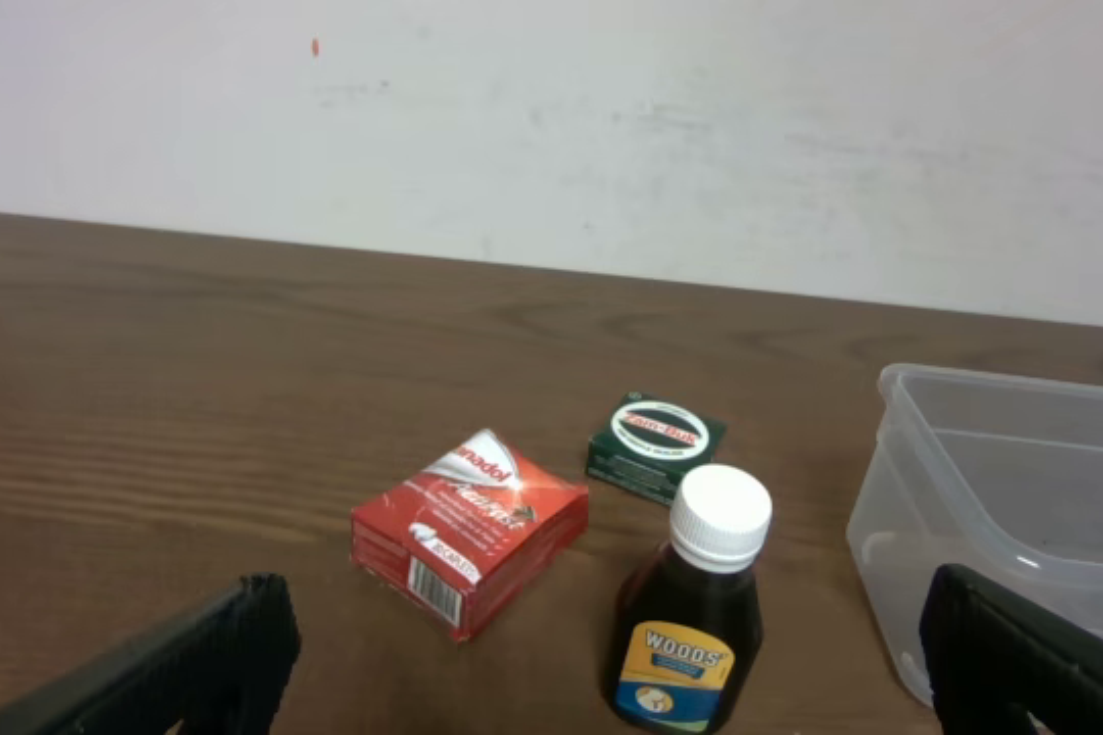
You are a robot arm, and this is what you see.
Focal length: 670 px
### To bring the red box at (462, 531) to the white cap at (722, 501), should the robot move it toward the left or the right side of the image?
Options: right | left
right

### If the gripper picked up the dark bottle, would it bring it closer to the camera or farther from the camera to place it at the dark green Zam-Buk ointment box at (658, 439)?
Options: closer | farther
farther

### Horizontally in the image, is the red box at (462, 531) on the left or the right of the dark green Zam-Buk ointment box at (658, 439)?
Options: right | left
left

